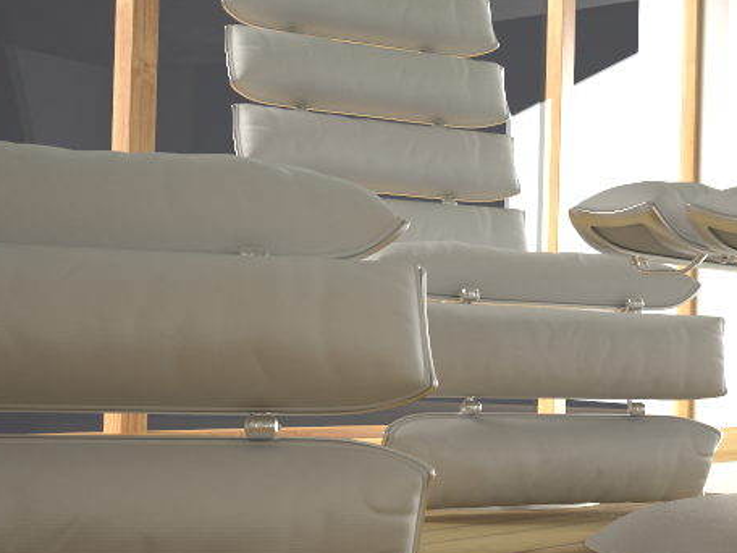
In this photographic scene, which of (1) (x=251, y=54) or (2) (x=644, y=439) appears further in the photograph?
(1) (x=251, y=54)

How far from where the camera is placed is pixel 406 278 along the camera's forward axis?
4.08ft

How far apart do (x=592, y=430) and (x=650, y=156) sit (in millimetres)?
3685

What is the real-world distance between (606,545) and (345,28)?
4.66ft

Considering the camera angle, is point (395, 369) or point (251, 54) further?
point (251, 54)

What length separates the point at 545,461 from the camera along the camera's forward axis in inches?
78.7

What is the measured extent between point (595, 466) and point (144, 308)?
1.04m

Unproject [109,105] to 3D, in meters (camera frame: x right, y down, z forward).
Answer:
(-0.63, -0.41, 3.64)

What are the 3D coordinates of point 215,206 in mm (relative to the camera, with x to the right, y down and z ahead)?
(-133, -61, 1296)

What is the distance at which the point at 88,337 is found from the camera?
1.14 m

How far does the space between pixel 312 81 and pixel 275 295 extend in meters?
1.52

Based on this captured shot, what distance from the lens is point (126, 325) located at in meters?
1.15

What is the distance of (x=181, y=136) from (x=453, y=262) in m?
1.89

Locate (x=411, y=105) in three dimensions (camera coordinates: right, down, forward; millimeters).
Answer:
(83, -323, 2748)

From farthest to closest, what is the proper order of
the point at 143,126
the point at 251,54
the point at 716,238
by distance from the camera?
the point at 143,126, the point at 251,54, the point at 716,238

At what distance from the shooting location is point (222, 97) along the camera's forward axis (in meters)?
3.92

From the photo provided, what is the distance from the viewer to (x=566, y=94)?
5.11 metres

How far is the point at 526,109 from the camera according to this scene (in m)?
4.96

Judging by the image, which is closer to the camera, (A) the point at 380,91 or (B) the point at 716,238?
(B) the point at 716,238

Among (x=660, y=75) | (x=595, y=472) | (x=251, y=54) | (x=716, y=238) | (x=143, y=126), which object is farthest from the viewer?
(x=660, y=75)

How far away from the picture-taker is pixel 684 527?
1.56 meters

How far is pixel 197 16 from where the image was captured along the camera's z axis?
3862mm

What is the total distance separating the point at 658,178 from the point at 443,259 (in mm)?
3757
